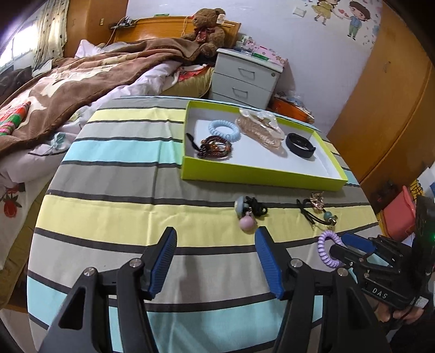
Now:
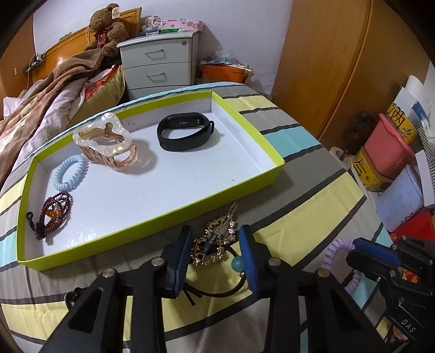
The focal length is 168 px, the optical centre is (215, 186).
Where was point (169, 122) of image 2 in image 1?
[291, 136]
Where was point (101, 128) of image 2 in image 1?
[260, 118]
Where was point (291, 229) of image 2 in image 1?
[344, 214]
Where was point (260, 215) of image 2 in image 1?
[332, 202]
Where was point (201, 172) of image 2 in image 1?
[309, 170]
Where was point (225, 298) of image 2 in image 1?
[320, 230]
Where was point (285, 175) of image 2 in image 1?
[342, 191]
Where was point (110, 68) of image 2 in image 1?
[201, 65]
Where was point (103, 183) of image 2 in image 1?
[256, 150]
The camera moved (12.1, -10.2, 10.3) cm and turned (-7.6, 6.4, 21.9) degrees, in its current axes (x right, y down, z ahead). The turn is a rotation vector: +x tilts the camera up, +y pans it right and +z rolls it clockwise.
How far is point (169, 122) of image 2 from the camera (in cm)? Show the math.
In image 1: (291, 136)
Lens distortion: too large to triangulate
Depth ≈ 18.8 cm
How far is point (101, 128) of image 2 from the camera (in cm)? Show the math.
In image 1: (260, 118)
Lens distortion: too large to triangulate
Depth ≈ 14.9 cm
